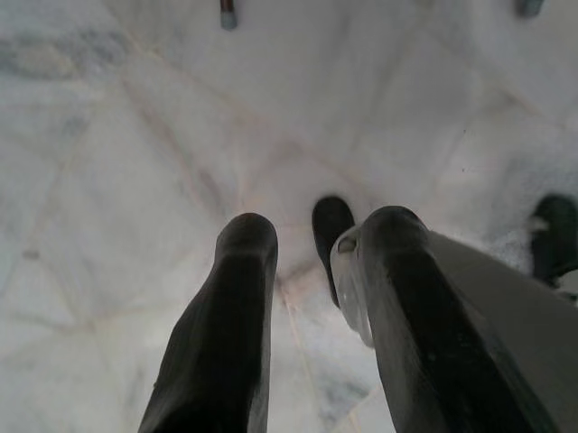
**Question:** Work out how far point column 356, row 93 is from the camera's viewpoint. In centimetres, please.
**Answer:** 56.3

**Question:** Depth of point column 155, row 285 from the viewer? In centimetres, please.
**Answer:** 61.6

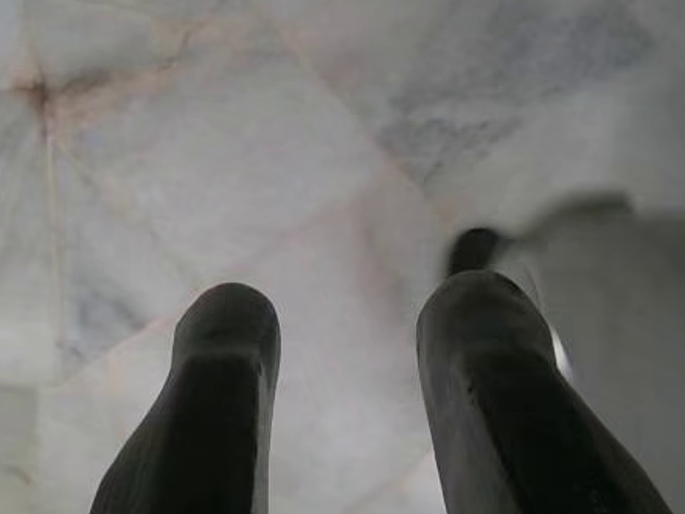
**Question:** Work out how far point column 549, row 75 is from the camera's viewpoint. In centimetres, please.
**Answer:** 57.9

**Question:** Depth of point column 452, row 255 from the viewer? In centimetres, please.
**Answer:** 59.4

